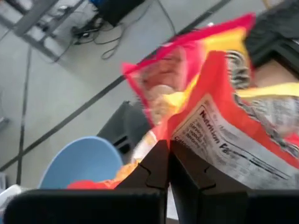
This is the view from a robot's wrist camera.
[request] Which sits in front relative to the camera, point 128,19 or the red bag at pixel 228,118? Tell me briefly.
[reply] The red bag at pixel 228,118.
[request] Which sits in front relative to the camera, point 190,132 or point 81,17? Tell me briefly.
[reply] Point 190,132.
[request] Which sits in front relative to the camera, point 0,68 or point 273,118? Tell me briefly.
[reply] Point 273,118.
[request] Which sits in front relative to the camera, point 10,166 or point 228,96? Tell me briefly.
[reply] Point 228,96.
